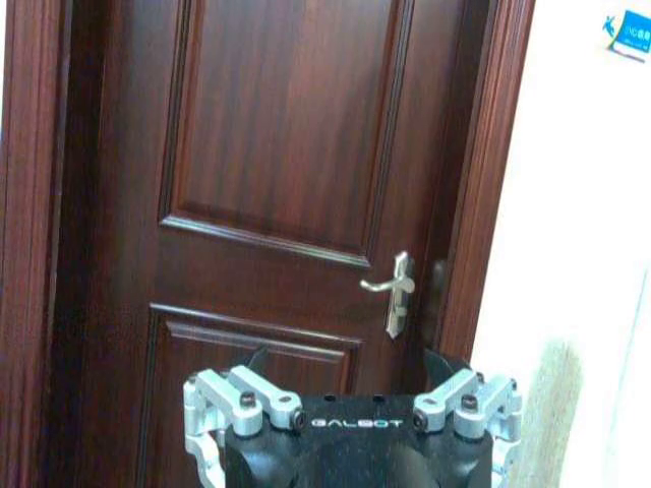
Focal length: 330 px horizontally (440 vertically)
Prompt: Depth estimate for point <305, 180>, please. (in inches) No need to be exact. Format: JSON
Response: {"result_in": 26}

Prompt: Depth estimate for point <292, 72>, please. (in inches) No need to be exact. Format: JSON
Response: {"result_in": 25}

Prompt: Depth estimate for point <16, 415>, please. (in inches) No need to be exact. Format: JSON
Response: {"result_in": 21}

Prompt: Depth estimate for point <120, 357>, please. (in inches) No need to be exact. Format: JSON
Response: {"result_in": 25}

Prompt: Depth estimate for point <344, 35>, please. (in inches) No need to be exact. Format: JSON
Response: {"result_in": 25}

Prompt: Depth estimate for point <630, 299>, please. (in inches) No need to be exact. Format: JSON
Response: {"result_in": 26}

